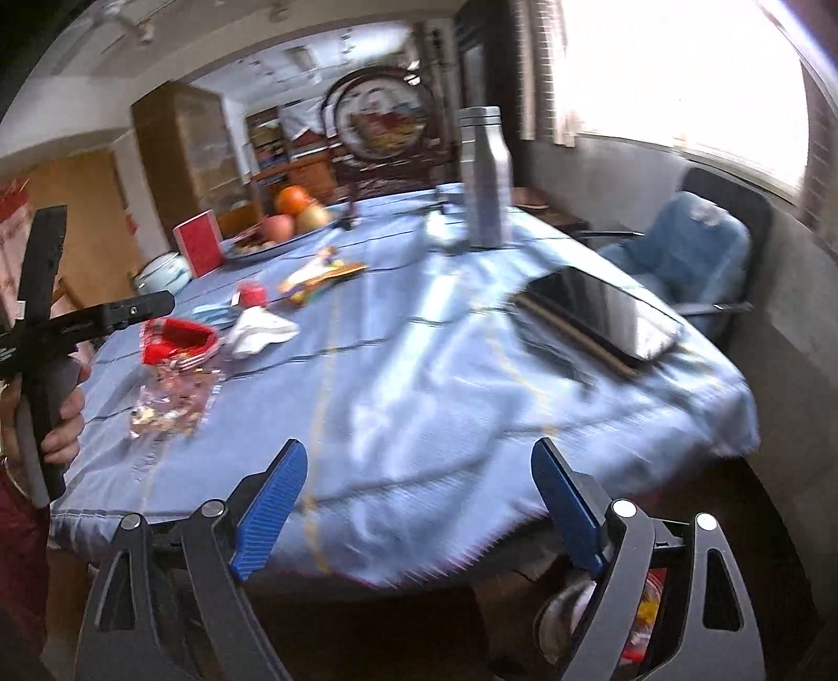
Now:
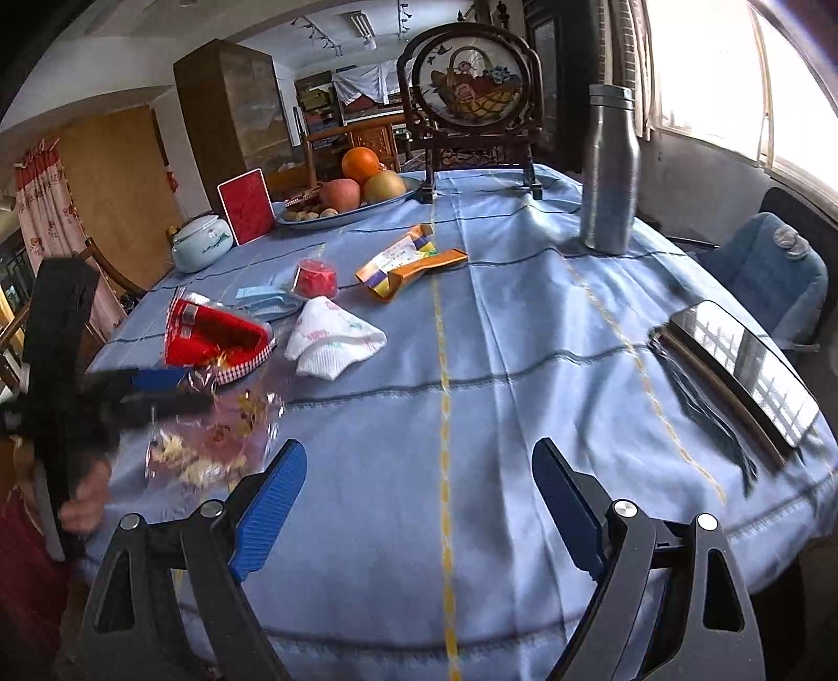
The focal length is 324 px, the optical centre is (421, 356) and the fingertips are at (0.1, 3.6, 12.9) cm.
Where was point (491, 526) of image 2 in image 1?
[346, 427]
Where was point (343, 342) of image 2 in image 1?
[265, 332]
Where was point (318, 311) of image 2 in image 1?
[250, 315]
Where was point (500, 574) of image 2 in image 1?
[344, 452]
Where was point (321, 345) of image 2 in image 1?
[249, 334]
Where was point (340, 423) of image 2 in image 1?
[261, 383]
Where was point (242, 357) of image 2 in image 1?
[197, 350]
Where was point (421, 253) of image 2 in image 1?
[330, 268]
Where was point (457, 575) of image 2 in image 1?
[321, 458]
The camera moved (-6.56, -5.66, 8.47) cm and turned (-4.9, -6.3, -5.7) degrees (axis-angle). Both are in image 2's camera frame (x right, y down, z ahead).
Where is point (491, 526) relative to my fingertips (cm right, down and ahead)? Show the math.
In image 1: (346, 427)
Lens distortion: too large to triangulate
Estimated depth: about 14.1 cm
Right of the camera: about 3.5 cm
Down from the camera: about 8.3 cm
Offset = (right, down, depth) - fingertips = (3.5, 8.3, 14.1) - (0.1, 3.6, 12.9) = (3.4, 4.7, 1.2) cm
If I closed now, would that point be between the fingertips? no
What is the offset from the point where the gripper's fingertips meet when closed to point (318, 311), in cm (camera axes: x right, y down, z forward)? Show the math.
In image 1: (250, 315)
Lens distortion: too large to triangulate
Estimated depth: about 26.8 cm
Right of the camera: about -8.9 cm
Down from the camera: about -3.9 cm
Offset = (right, down, depth) - fingertips = (-8.9, -3.9, 26.8) - (0.1, 3.6, 12.9) = (-9.0, -7.5, 13.9) cm
If I closed now, would that point be between the fingertips? no
